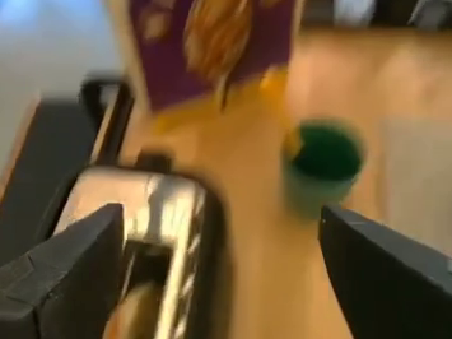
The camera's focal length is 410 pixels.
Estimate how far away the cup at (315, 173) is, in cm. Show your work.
Actual size: about 9.9 cm
Edge pixels: (297, 210), (340, 124)
Apparent size = sqrt((340 - 297)^2 + (210 - 124)^2) = 96 px
Depth = focal length * actual size / apparent size = 410 * 9.9 / 96 = 42.3 cm
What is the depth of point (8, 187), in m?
1.476
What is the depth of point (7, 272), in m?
0.068
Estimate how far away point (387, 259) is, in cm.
7.6
